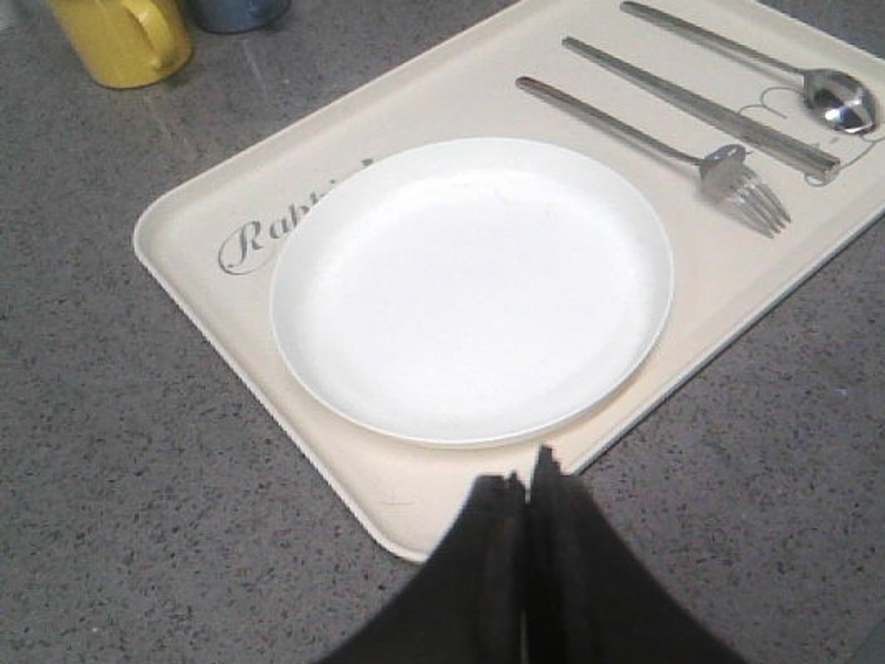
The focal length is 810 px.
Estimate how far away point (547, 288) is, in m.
0.383
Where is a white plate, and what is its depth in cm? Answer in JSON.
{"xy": [473, 288], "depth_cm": 38.6}
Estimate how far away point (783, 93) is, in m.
0.466
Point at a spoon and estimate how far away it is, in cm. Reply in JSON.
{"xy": [837, 98], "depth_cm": 44.5}
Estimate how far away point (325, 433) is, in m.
0.343
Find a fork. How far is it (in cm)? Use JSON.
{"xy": [731, 184], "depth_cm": 41.1}
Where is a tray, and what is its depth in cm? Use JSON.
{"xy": [211, 235], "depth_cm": 42.2}
